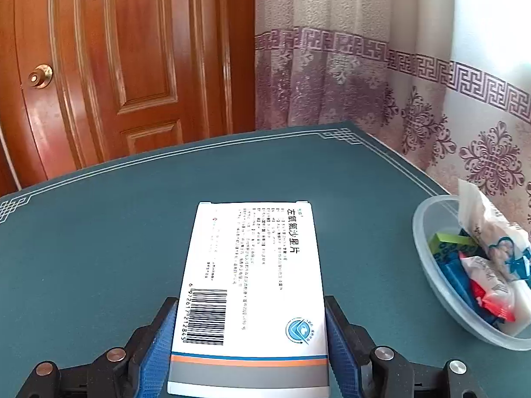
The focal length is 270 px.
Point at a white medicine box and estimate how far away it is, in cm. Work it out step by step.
Location: (251, 295)
Opposite edges: (179, 303), (324, 301)
Apparent size = √((324 - 179)² + (303 - 301)²) = 145 px
Actual size ≈ 6.2 cm
Distance from the camera = focal length × actual size / apparent size = 270 × 6.2 / 145 = 11.5 cm
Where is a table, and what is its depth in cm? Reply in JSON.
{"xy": [78, 257], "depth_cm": 25.1}
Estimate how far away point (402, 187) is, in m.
0.35
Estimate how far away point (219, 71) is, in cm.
70.5
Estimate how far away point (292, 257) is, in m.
0.12
